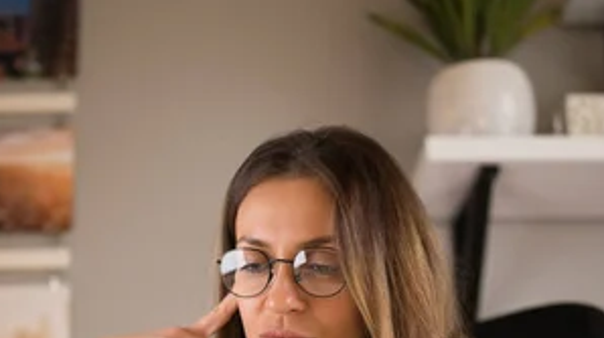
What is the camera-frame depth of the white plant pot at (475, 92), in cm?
197.4
